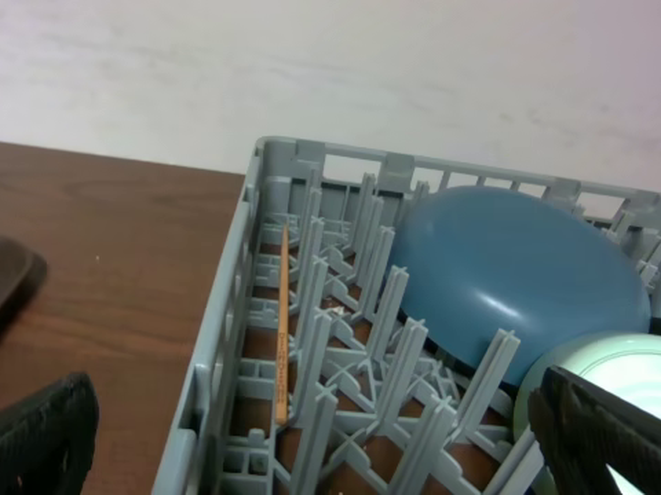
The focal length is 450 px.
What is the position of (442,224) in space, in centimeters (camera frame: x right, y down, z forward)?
(8.2, -1.7, 33.2)

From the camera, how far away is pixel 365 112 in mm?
575

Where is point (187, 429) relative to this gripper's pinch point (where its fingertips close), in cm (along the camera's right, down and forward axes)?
(-4.9, 3.5, 7.2)

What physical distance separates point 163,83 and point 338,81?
0.218 metres

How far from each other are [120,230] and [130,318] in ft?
0.448

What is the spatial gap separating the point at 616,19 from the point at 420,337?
50.9cm

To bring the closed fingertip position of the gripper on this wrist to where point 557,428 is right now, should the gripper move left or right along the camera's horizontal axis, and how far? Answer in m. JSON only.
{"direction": "right", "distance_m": 0.047}

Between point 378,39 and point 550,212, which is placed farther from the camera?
point 378,39

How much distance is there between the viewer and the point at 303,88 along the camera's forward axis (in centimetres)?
55.7

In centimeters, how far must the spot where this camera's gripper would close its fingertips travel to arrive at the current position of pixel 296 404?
18.4

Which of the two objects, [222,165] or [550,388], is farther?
[222,165]

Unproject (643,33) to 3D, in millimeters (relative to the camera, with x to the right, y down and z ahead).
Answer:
(369, -253, 542)

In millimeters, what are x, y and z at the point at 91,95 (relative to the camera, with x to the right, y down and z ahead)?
(-304, -193, 548)

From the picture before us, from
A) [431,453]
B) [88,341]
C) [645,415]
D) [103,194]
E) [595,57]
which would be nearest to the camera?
[645,415]

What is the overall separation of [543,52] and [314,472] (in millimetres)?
547

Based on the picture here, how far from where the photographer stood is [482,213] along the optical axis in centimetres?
35.1

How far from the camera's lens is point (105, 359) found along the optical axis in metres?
0.299

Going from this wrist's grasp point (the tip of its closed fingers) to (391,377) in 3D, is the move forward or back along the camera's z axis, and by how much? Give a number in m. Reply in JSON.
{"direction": "forward", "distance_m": 0.174}

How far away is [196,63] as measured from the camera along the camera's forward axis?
1.756ft

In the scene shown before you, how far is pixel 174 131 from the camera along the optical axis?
0.576 metres

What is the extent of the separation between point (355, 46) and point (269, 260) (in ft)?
0.968

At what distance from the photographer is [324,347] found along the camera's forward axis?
249 mm

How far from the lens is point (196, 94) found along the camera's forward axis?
55.3cm

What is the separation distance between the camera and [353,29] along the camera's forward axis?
526 millimetres

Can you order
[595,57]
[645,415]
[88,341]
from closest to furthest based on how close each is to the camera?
[645,415] < [88,341] < [595,57]

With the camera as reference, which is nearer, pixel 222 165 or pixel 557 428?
pixel 557 428

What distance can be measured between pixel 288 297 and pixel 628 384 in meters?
0.232
